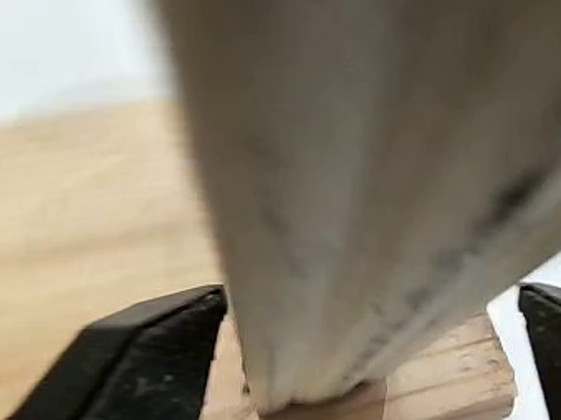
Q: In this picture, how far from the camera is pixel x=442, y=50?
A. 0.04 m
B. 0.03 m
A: A.
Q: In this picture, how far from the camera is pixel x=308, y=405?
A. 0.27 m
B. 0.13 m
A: B.
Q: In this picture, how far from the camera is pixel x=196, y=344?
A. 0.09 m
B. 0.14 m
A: A.
